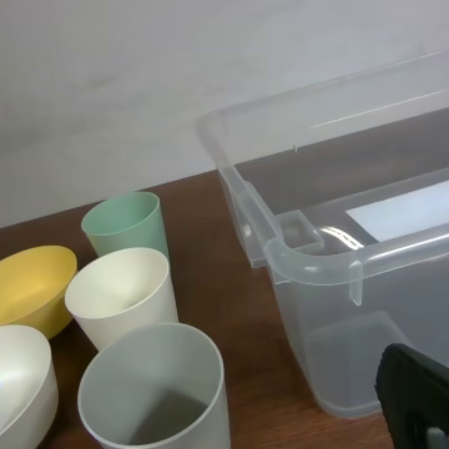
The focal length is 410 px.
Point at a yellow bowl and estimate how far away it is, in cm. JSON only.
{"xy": [11, 294], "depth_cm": 42.9}
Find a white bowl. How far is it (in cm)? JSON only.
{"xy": [15, 344], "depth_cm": 32.7}
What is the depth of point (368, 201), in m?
0.442
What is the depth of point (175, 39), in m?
0.534
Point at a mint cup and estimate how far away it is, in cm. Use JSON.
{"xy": [122, 235], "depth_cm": 34.1}
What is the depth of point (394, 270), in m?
0.174
